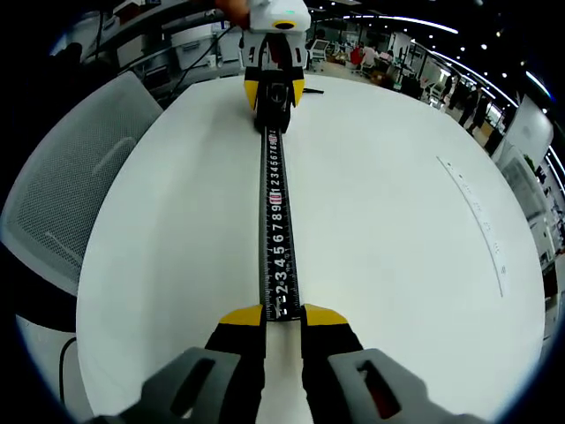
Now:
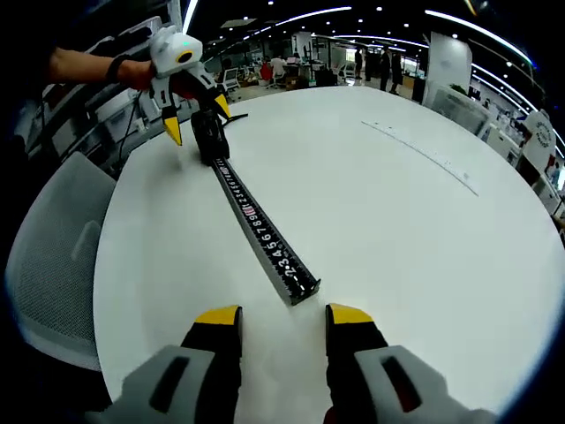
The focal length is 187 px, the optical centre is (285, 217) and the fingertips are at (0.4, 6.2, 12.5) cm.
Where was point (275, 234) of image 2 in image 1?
[288, 239]
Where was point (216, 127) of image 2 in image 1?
[285, 95]
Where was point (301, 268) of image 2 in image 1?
[294, 291]
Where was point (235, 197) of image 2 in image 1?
[268, 176]
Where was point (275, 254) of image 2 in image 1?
[277, 263]
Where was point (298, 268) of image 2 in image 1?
[292, 290]
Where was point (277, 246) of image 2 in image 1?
[284, 254]
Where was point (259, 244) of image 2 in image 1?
[267, 244]
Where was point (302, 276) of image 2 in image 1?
[291, 301]
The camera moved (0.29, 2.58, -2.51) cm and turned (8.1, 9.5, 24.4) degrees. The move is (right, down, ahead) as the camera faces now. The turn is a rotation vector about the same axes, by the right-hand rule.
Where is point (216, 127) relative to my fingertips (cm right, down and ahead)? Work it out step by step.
Same point in image 1: (285, 95)
Lens distortion: too large to triangulate
Depth ≈ 25.6 cm
Right of the camera ≈ -10.8 cm
Down from the camera ≈ -14.2 cm
From the fingertips = (right, down, depth) − fingertips = (-10.8, -14.2, 25.6) − (0.4, 6.2, 12.5) = (-11.2, -20.4, 13.1) cm
Would closing now pinch that exact spot? no
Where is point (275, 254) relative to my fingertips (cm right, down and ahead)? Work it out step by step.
Same point in image 1: (277, 263)
Lens distortion: small
Corrected for the turn = (277, 263) rotated by (-8.1, -9.5, -24.4) degrees = (272, 298)
Shift in y = 298 − 254 = 44 px
Pixels from centre = 298 − 217 = 81 px
Depth = (focal length × move down − pixels from centre × move ahead) / shift = (187 × 2.58 − 81 × (-2.51)) / 44 = (482.46 − (-203.31)) / 44 = 685.77 / 44 = 15.6 cm
Right of the camera = (x − centre x) × depth / focal length = (275 − 285) × 15.6 / 187 = -0.8 cm
Down from the camera = (y − centre y) × depth / focal length = (254 − 217) × 15.6 / 187 = 3.1 cm
From the fingertips = (right, down, depth) − fingertips = (-0.8, 3.1, 15.6) − (0.4, 6.2, 12.5) = (-1.2, -3.1, 3.1) cm
Would closing now pinch that exact spot? no
